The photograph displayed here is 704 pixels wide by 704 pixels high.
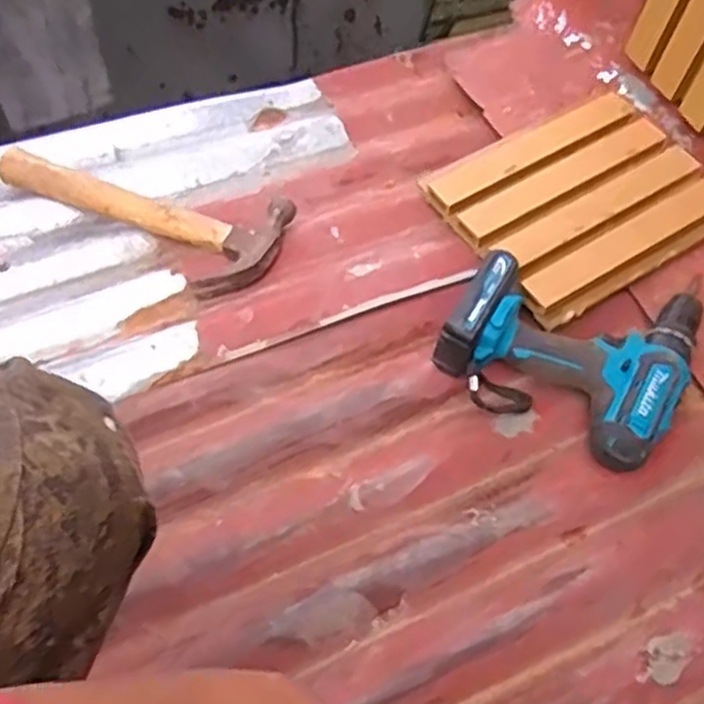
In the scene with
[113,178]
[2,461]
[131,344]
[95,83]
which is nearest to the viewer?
[2,461]

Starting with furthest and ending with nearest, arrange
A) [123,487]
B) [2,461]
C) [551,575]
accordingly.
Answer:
[551,575]
[123,487]
[2,461]

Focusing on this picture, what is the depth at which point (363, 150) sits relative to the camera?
33.66 inches

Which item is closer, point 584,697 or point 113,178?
point 584,697

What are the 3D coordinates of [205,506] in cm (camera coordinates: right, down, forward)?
(-12.6, 13.3, 64.7)

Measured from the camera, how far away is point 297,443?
2.212ft

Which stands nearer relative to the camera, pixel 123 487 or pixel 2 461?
pixel 2 461

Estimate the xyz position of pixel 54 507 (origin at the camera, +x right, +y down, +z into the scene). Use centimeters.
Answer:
(-10.0, 5.2, 25.3)

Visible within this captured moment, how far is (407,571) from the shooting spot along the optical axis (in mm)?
612

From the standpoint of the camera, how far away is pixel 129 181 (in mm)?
840

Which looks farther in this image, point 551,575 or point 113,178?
point 113,178

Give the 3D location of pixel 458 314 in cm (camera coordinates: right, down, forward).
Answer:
(9.2, -3.3, 64.7)

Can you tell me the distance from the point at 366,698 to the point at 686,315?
443 mm

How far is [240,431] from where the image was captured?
0.680m

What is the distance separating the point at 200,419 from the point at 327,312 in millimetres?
154

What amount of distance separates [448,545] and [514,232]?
0.316 meters

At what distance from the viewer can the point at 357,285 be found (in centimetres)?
73.5

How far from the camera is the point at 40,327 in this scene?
2.430 ft

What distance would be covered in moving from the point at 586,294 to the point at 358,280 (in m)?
0.217

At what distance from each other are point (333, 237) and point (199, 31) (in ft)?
5.108

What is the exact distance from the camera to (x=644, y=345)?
673 millimetres

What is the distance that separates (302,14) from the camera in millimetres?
2149

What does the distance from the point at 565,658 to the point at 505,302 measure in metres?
0.299
